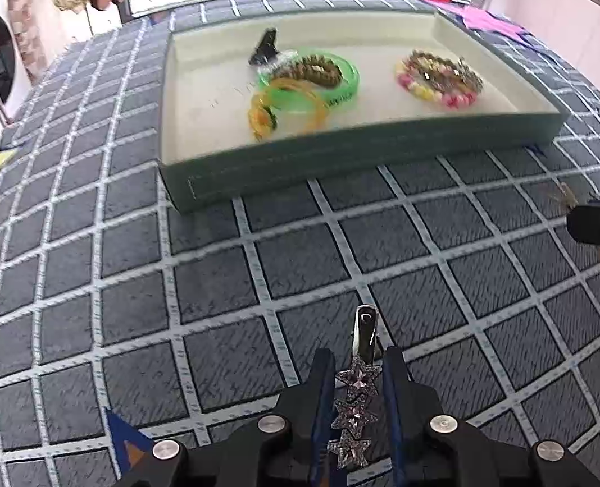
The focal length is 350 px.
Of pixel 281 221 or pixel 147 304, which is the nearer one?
pixel 147 304

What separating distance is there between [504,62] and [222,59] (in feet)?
0.847

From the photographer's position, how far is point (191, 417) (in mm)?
122

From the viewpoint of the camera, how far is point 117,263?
0.164 meters

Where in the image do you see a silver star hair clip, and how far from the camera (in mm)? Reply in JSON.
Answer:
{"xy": [353, 404], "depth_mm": 116}

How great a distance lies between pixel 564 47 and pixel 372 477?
1.963m

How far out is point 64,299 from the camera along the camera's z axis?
0.153 meters

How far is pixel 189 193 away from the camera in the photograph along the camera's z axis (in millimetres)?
171

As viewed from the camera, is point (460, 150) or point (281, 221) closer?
point (281, 221)

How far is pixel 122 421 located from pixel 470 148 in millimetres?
251

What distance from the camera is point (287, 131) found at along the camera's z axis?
0.214 m

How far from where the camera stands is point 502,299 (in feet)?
0.484

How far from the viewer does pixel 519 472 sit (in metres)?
0.051

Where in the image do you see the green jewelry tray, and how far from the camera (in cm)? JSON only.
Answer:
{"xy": [356, 146], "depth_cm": 17.9}

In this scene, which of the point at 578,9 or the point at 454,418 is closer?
the point at 454,418

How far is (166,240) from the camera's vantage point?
0.171 meters

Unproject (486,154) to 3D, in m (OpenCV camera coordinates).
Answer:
(0.127, -0.065, 0.210)

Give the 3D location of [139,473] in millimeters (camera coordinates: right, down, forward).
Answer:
(-37, 47, 56)

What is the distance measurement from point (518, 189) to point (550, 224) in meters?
0.031
